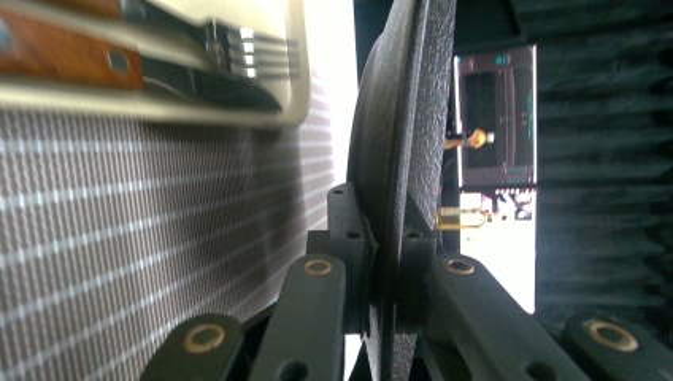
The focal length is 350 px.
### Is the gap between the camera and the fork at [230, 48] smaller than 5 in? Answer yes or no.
No.

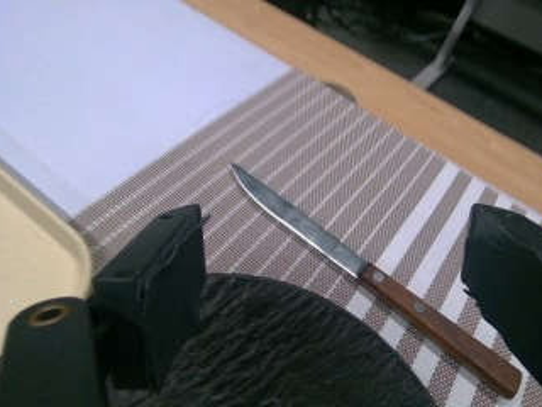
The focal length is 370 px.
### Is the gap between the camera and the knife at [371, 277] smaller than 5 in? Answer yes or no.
No.

